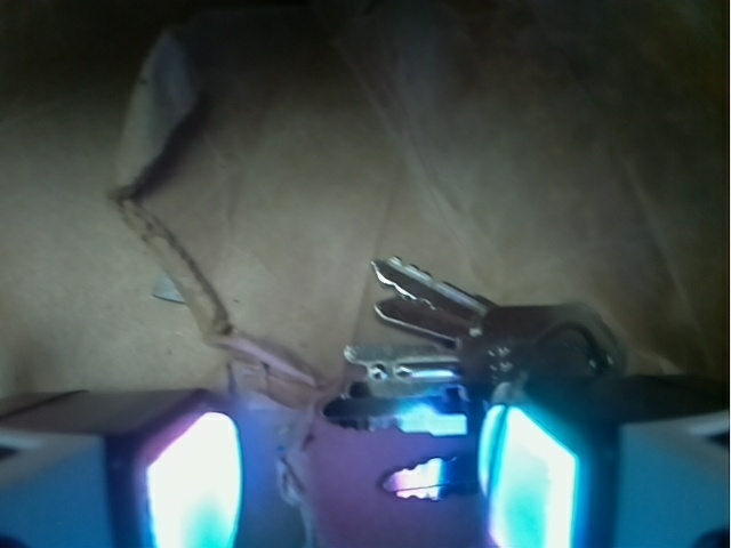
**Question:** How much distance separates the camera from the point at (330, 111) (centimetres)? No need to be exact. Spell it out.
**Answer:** eight centimetres

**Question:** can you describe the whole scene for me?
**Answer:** it's a dim close-up of a brown, papery-looking surface with creases and a ragged torn edge running down the left side. a bunch of keys with a dark holder or heads lies to the right of the middle. two gripper fingers come in at the bottom corners, glowing bright white, cyan and purple.

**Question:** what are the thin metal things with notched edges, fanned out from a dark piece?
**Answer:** they're keys.

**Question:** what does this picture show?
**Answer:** a bunch of metal keys lies on a creased brown surface in dim light, with two brightly lit gripper fingers at the bottom of the view.

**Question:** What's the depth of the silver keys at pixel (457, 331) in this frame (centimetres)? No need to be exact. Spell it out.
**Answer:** eight centimetres

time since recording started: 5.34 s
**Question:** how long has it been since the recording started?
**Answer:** 5.34 s

